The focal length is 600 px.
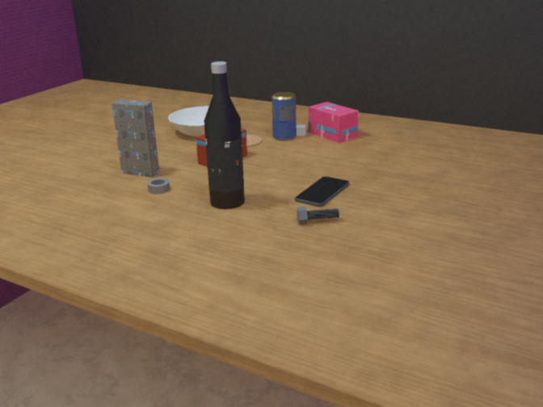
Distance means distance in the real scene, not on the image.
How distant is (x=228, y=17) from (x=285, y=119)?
552 millimetres

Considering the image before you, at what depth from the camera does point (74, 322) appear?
86.03 inches

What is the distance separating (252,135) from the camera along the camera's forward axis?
170.7 centimetres

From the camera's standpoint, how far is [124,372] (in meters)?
1.934

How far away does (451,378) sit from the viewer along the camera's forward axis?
79.8 centimetres

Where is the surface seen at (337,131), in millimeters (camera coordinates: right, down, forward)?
(177, -194, 1629)

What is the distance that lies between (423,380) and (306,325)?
0.624 feet

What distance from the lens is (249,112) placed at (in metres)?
1.924

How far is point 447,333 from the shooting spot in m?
0.882

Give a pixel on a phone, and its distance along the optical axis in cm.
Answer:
(322,191), 132.9 cm

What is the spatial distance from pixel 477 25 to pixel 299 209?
31.89 inches

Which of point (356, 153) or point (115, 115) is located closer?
point (115, 115)

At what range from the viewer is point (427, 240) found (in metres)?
1.136

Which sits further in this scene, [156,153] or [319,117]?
[319,117]

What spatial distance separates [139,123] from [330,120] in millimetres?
526

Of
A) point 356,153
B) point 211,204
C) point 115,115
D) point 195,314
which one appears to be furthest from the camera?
point 356,153

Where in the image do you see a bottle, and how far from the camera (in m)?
(224,144), 1.219 m

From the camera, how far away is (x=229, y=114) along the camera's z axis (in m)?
1.206

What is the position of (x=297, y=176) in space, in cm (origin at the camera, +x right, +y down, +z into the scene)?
(6.2, -6.4, 143.4)

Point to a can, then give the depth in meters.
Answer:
(284, 115), 1.633 meters
